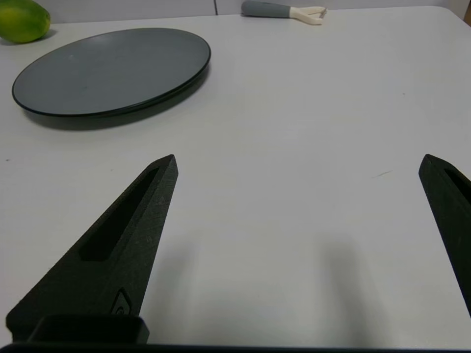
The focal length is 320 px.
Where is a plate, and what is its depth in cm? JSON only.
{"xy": [110, 71], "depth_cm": 39.5}
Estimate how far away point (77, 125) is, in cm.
32.0
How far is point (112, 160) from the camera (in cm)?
27.7
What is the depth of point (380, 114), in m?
0.31
